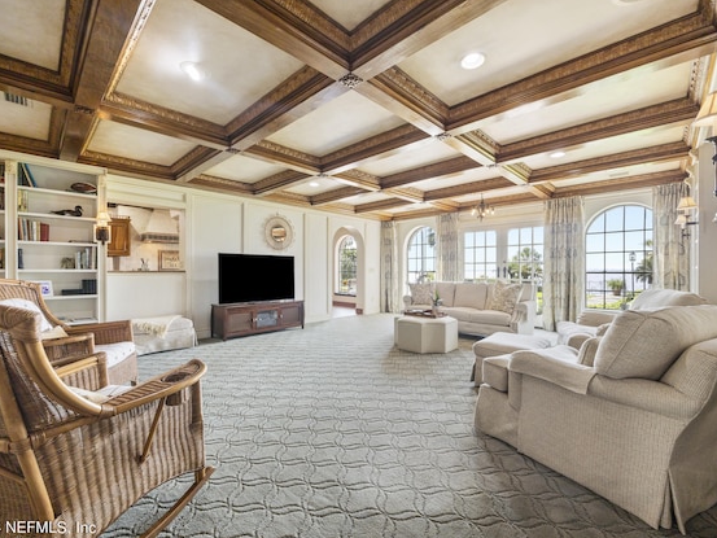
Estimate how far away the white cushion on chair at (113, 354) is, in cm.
273.6
